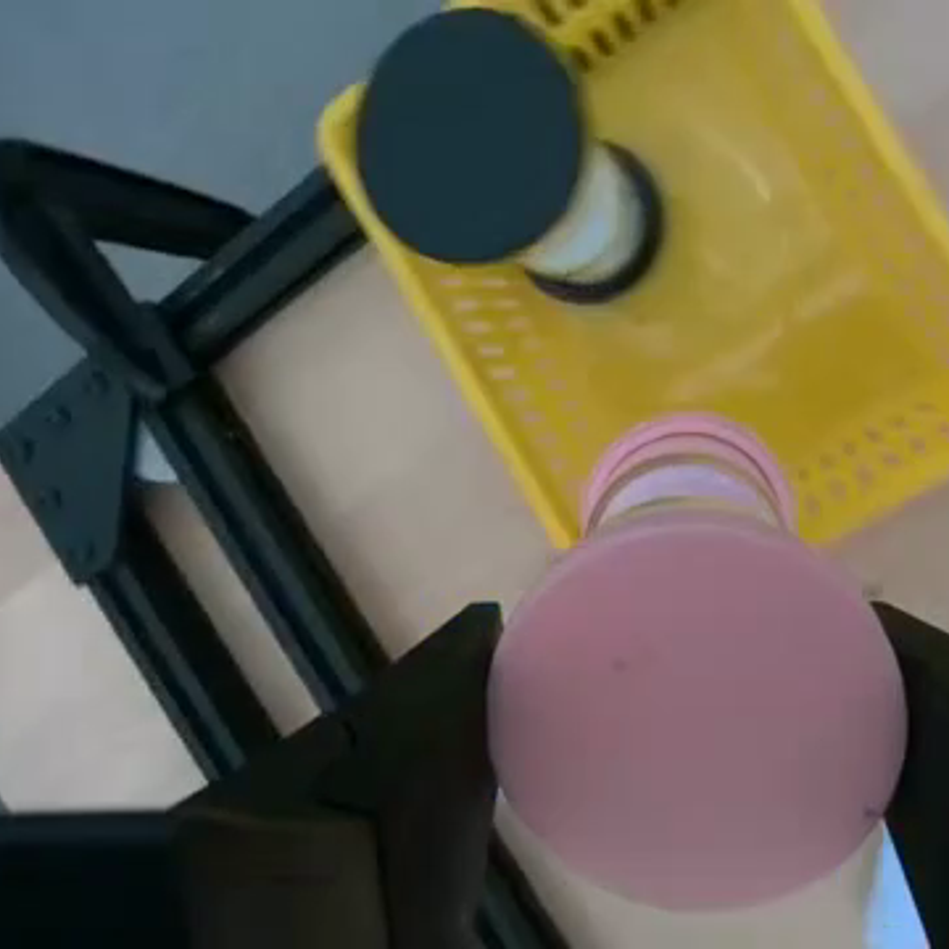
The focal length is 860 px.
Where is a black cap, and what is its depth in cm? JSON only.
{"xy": [475, 138], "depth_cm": 14.9}
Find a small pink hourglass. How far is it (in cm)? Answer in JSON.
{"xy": [694, 697], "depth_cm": 8.4}
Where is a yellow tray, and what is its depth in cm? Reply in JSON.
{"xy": [905, 346], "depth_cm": 23.1}
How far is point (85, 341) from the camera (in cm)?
25.1
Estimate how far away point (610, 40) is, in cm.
23.3
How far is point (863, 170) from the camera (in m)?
0.196
